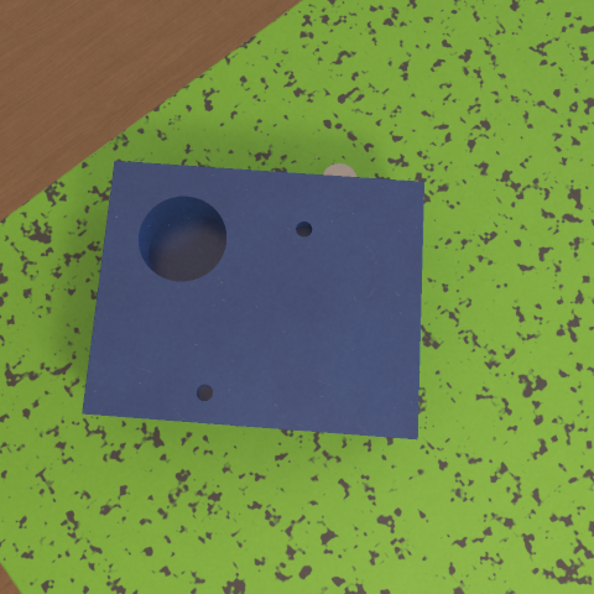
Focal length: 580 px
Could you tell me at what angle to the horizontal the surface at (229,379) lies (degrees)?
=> 0
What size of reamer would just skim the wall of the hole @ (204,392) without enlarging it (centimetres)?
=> 1
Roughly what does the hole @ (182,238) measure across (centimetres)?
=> 5
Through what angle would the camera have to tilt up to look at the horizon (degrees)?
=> 79
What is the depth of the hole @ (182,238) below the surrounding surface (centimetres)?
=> 3
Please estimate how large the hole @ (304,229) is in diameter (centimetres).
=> 1
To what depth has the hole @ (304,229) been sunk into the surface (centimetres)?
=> 1
